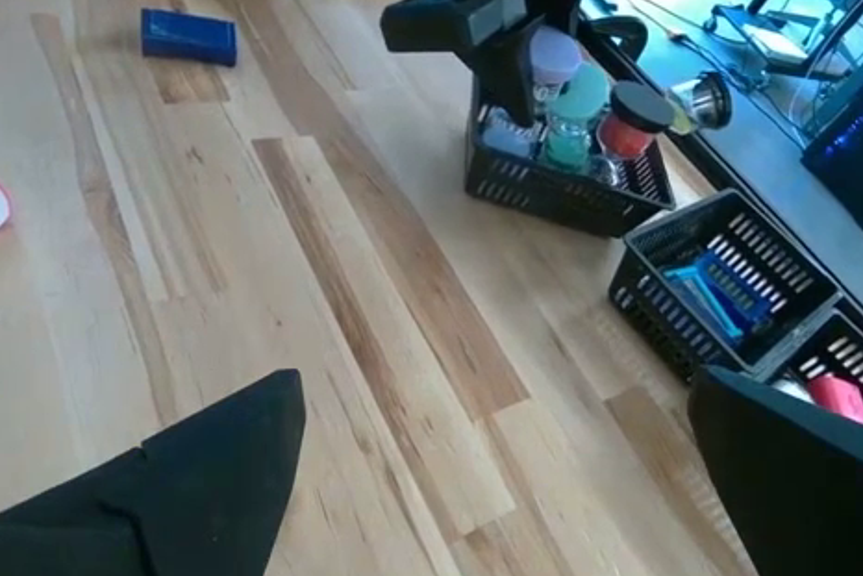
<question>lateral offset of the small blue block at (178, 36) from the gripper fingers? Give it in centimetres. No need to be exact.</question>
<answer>20 centimetres left</answer>
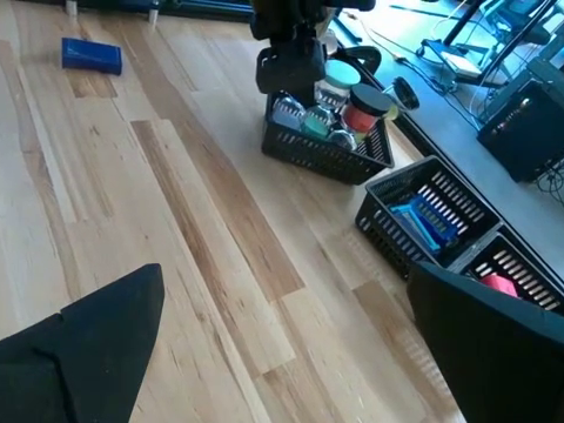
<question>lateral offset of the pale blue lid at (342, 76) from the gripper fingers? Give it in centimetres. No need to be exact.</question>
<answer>8 centimetres right</answer>
